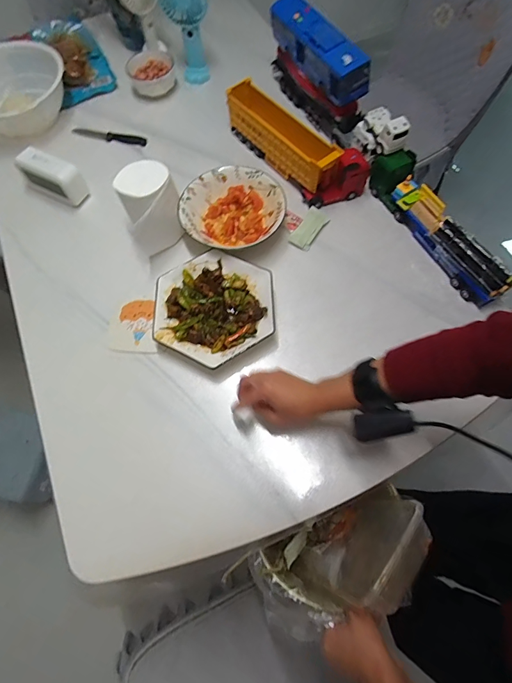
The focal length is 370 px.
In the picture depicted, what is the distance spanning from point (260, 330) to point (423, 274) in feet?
1.085

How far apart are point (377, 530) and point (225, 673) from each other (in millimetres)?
433

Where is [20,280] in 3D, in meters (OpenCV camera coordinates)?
(-0.431, -0.112, 0.678)

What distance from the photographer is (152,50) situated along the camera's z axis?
2.871ft

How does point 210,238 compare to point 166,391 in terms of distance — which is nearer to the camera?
point 166,391

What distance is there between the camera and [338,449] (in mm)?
561

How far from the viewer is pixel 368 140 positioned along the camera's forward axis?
0.690 metres

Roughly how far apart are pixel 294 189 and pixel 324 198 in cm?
7.1

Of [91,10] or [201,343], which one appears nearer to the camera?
[201,343]

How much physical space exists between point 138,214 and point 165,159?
232 millimetres

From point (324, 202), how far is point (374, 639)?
0.677 m

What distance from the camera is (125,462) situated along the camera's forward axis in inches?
22.41

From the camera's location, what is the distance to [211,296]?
2.042 feet

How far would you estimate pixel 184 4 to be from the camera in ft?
2.524

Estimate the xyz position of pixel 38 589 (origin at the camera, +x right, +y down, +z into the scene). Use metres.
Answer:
(-0.898, 1.019, 1.525)

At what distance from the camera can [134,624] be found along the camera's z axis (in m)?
0.822

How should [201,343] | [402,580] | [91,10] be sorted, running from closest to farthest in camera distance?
1. [402,580]
2. [201,343]
3. [91,10]

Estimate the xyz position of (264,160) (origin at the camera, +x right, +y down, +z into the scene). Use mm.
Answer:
(18, -383, 785)

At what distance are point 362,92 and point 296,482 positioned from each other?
715 mm

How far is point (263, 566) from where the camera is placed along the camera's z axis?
1.697 ft

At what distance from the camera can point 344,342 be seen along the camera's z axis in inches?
24.60

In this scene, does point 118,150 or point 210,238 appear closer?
point 210,238

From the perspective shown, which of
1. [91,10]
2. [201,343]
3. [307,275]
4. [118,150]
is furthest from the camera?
[91,10]
